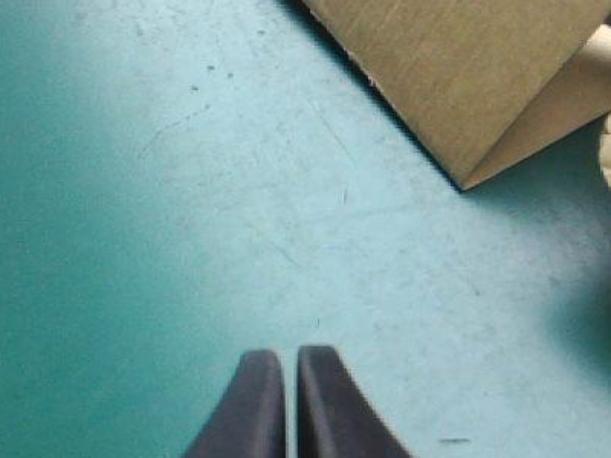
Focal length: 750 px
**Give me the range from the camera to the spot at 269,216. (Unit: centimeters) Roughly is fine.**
29 cm

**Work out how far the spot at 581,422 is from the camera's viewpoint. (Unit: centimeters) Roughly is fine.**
24 cm

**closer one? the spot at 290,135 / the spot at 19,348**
the spot at 19,348

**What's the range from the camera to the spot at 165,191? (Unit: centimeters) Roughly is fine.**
30 cm

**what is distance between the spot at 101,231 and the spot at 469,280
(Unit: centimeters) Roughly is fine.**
14 cm

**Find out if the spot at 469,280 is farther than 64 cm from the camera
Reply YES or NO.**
NO

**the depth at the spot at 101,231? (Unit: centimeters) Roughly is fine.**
29 cm

